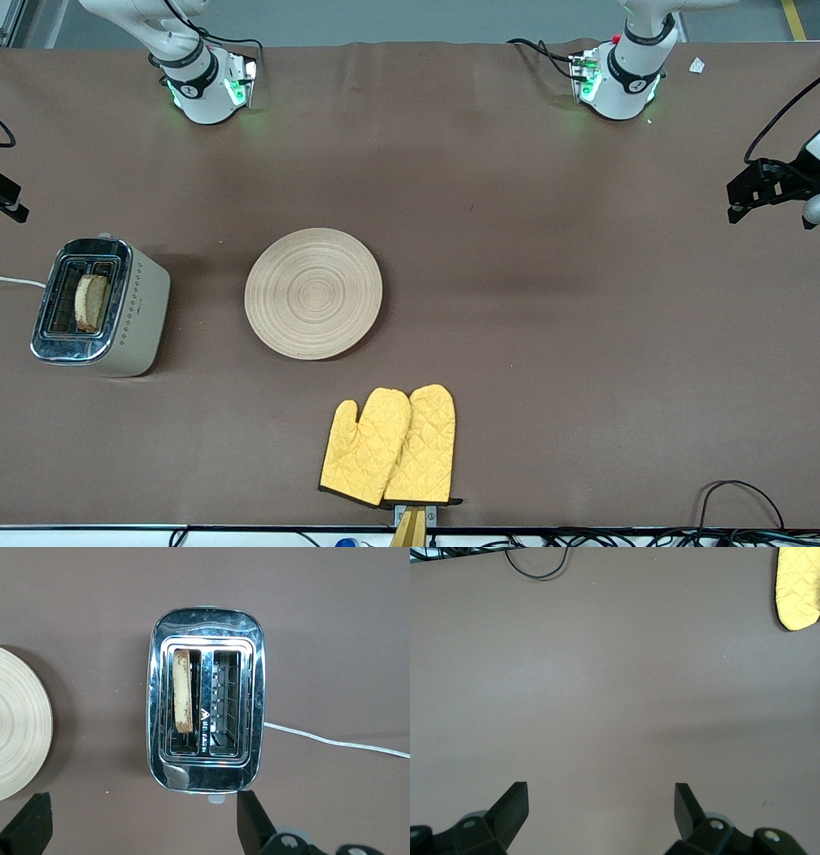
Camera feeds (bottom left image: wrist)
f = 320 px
**Question:** Gripper-to-toast at (182, 702) alignment offset, please. I need it in millimeters. Number only. Use signs: + is right and up.
**Answer:** [34, 7]

**Question:** Along the approach axis only, how far from the fingertips to the toast at (182, 702) in millimeters? Number only.
**Answer:** 235

